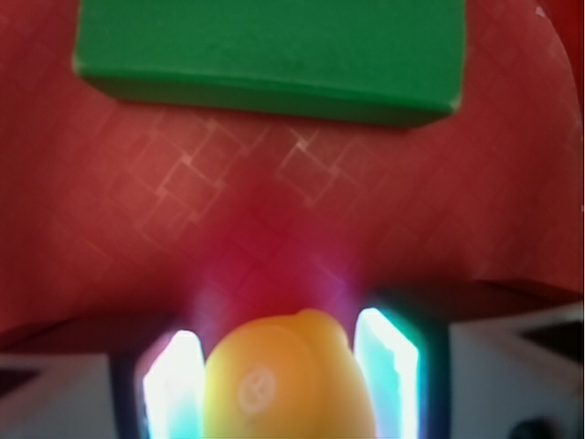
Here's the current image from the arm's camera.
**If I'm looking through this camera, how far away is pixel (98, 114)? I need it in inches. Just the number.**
2.6

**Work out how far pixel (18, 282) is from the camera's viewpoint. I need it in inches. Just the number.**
2.6

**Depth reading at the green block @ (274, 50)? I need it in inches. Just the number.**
2.0

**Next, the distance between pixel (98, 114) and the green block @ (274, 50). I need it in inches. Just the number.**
1.7

